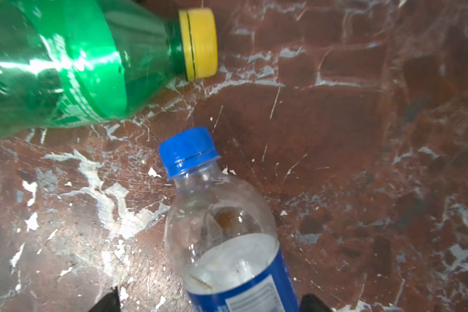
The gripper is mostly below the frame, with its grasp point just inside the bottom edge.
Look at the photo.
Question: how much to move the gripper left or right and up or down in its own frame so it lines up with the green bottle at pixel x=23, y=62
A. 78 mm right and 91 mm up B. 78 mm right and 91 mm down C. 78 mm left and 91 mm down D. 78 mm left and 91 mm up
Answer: D

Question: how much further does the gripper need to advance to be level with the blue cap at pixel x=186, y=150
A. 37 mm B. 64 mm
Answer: A

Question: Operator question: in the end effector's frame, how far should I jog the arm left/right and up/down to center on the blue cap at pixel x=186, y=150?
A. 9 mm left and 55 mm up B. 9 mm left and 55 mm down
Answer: A

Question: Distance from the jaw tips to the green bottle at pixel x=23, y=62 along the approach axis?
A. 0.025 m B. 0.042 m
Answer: B

